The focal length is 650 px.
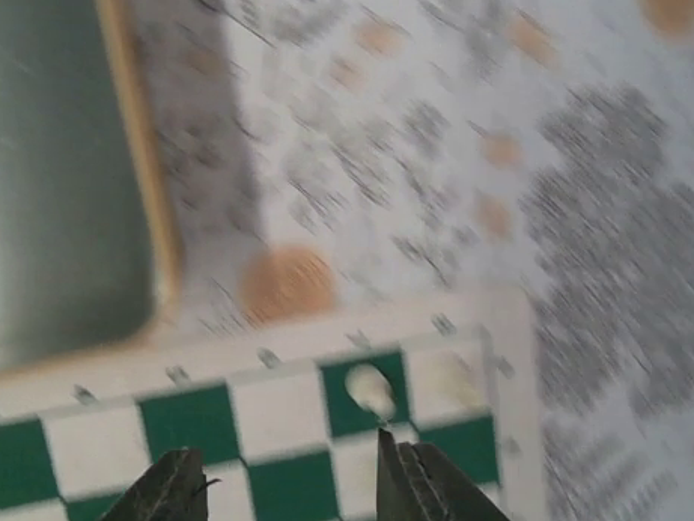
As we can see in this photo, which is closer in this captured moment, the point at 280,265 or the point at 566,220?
the point at 280,265

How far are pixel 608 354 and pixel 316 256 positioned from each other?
0.465 feet

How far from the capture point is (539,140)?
27.5 centimetres

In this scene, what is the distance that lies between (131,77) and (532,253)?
0.582 feet

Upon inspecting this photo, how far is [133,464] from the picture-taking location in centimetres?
25.4

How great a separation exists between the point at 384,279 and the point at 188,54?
11.7 centimetres

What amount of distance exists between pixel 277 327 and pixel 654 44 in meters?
0.197

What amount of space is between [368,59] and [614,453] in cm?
21.1

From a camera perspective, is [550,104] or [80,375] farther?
[550,104]

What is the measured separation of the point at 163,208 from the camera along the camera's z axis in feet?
0.788

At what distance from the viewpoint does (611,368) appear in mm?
301

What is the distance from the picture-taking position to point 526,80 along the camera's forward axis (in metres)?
0.269

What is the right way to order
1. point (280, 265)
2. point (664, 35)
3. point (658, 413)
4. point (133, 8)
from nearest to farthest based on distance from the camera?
point (133, 8), point (280, 265), point (664, 35), point (658, 413)

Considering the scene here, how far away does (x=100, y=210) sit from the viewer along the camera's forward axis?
0.234 m

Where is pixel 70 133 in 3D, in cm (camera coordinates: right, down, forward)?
(-10.1, -4.6, 22.7)

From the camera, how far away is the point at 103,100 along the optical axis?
9.00 inches

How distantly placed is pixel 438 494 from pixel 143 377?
0.197 meters

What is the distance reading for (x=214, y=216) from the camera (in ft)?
0.813

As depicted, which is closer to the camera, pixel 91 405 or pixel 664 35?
pixel 91 405

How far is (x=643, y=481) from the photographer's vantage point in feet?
1.034

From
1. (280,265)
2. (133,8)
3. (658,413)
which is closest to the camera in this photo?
(133,8)

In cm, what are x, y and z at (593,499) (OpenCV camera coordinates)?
(11.4, 11.1, 31.1)

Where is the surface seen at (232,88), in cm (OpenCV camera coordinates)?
(-4.4, -6.5, 24.2)
